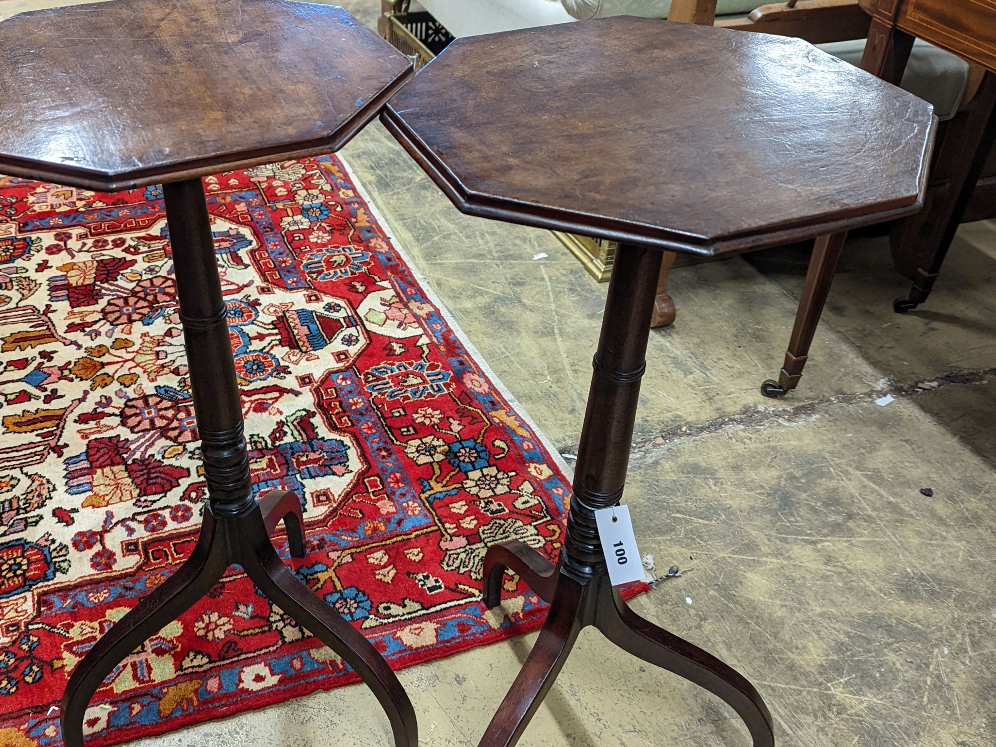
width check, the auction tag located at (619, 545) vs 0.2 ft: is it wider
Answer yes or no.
no
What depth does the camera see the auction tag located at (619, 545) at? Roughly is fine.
4 ft
